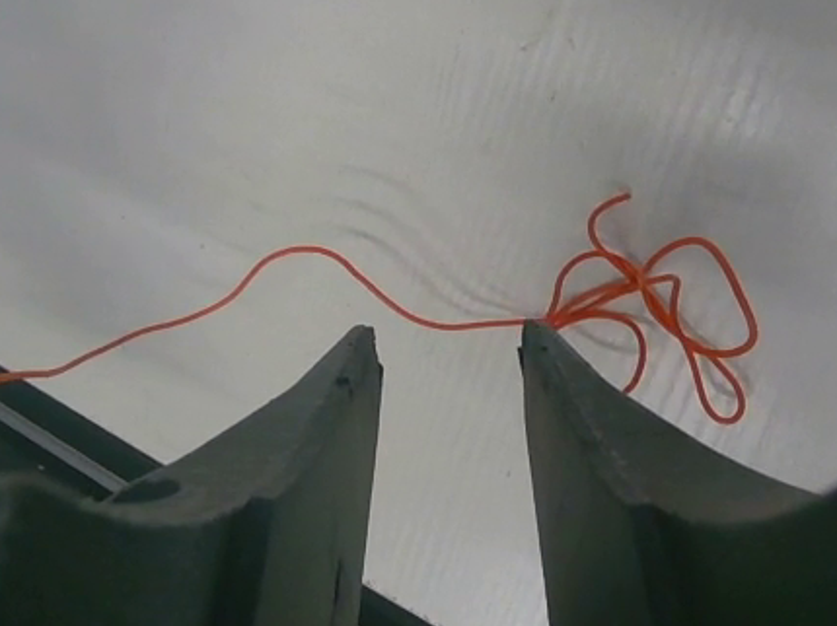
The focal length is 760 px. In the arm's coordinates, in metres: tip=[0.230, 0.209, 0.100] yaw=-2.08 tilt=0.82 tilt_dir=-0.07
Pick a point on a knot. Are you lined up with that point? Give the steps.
Knot: pixel (658, 290)
Going straight down, the gripper lands at: (577, 262)
Offset right in the picture: about 0.024 m
Offset up in the picture: about -0.007 m
Picture right, in the arm's axes = (cos(yaw), sin(yaw)) = (cos(-2.08), sin(-2.08)) = (-0.487, -0.873)
Picture up, in the arm's axes = (-sin(yaw), cos(yaw)) = (0.873, -0.487)
Move = offset right * picture right + offset up * picture up = 0.024 * (-0.487, -0.873) + (-0.007) * (0.873, -0.487) = (-0.018, -0.018) m
Goal = tip + move = (0.230, 0.209) + (-0.018, -0.018) = (0.212, 0.191) m
Length of the move = sqrt((-0.018)^2 + (-0.018)^2) = 0.025 m
Lined up (within 0.02 m)? 0.025 >= 0.02, so no
